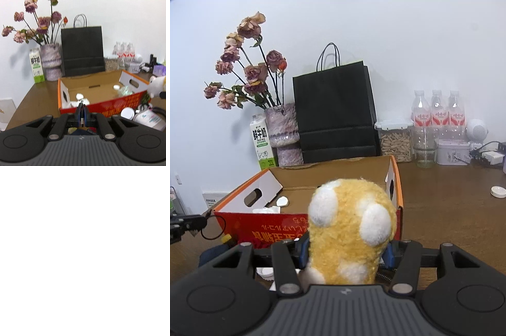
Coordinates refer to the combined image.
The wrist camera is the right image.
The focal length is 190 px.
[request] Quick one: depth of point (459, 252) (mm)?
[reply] about 71 millimetres
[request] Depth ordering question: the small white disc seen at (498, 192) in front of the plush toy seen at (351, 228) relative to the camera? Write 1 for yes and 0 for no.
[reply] 0
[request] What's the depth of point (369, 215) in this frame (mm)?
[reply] about 90 millimetres
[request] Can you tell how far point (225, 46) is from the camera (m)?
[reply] about 0.475 metres
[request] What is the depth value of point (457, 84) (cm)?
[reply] about 52.9 centimetres
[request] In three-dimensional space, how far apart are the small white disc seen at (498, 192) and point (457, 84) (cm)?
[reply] about 41.7 centimetres
